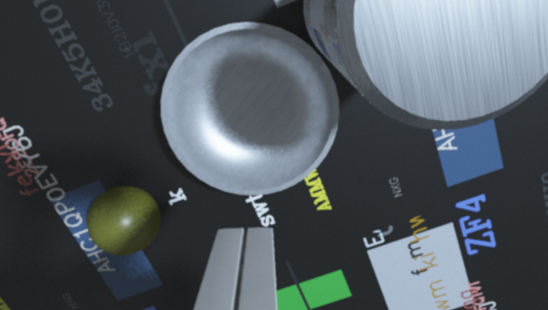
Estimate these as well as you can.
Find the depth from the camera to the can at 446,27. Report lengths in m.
approx. 0.102 meters
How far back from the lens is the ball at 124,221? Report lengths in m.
approx. 0.219 meters
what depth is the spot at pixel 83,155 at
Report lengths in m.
approx. 0.245 meters
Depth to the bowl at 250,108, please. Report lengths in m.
approx. 0.231 meters
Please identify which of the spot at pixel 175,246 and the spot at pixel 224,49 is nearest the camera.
the spot at pixel 224,49
